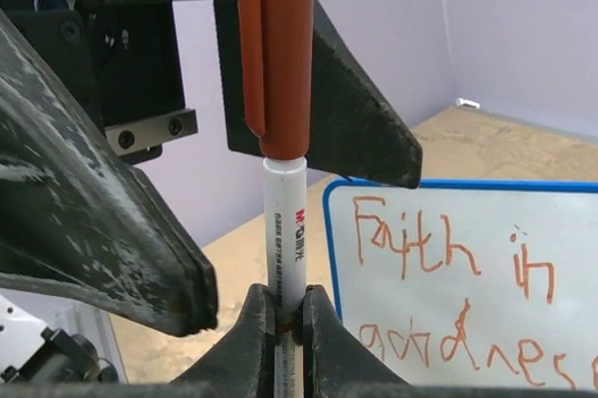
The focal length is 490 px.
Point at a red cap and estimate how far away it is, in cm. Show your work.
Position in the image: (275, 99)
Endpoints: (242, 61), (311, 61)
Size in the image = 311 − 242 = 69 px
Physical size ≈ 1.3 cm
Depth = focal length × physical size / size in the image = 490 × 1.3 / 69 = 9.2 cm
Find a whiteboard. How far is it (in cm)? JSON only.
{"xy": [536, 286], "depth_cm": 33.3}
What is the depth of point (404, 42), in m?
0.861
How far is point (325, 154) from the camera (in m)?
0.148
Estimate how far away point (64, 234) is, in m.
0.088
